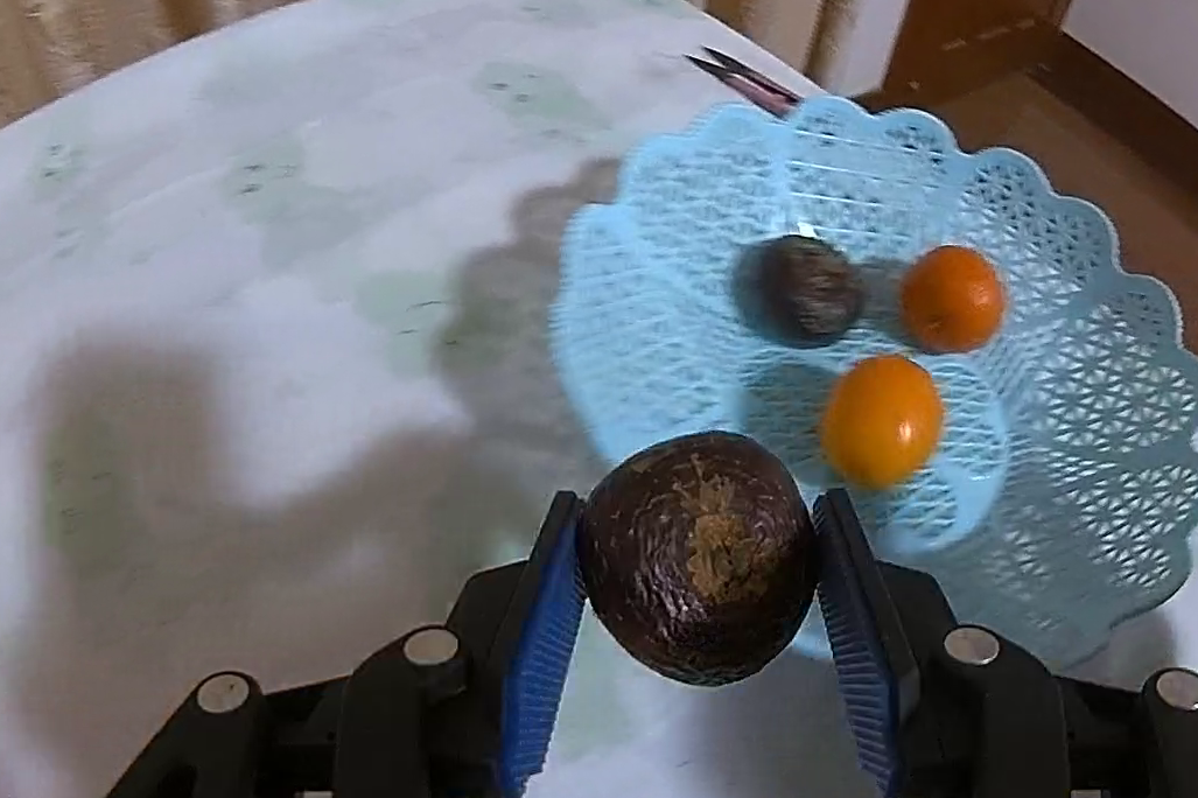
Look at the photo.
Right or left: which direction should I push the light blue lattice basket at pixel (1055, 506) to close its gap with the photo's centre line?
Left
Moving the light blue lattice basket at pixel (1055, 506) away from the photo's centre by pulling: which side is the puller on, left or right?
Right
